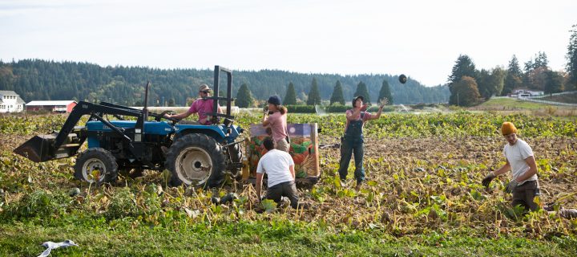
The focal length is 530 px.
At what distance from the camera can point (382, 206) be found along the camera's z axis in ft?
25.3

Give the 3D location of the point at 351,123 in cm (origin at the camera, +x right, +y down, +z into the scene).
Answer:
(115, -10, 977)

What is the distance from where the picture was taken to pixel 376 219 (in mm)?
6996

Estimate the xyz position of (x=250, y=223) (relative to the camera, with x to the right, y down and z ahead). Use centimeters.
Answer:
(-47, 118, 660)

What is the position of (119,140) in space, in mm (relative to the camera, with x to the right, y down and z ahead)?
(-3172, 232, 9961)

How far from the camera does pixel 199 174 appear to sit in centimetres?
915

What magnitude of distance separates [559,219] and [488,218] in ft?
2.83

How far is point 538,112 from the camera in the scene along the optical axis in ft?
113

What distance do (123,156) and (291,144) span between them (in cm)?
321

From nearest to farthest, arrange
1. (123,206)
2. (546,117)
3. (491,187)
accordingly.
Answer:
(123,206) → (491,187) → (546,117)

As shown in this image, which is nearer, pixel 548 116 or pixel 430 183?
pixel 430 183

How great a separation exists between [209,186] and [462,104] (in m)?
64.6

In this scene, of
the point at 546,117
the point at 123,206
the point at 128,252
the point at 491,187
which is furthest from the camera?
the point at 546,117

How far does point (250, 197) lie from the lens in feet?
26.8

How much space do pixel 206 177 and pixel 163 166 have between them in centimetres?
120

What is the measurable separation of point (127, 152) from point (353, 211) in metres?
4.69

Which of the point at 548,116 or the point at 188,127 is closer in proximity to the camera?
the point at 188,127

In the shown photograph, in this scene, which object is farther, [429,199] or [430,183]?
[430,183]

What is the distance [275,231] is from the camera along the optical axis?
6.31 metres

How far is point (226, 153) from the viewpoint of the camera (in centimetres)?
938

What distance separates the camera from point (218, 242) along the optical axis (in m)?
5.96

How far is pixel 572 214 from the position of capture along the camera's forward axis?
7.18 meters

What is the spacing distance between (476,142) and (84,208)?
14.5m
